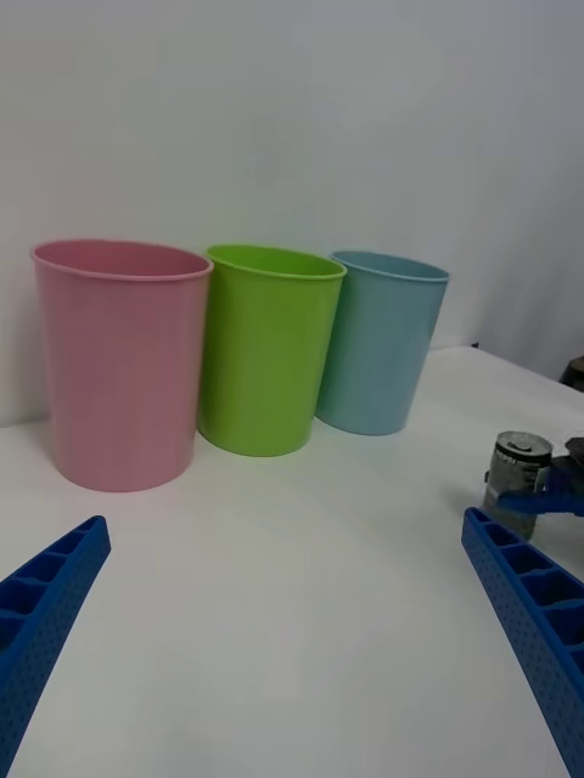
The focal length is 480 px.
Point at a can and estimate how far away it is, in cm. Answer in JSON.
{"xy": [522, 463], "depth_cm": 41.6}
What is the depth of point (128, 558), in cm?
39.0
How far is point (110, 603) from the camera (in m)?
0.351
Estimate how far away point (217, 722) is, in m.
0.285
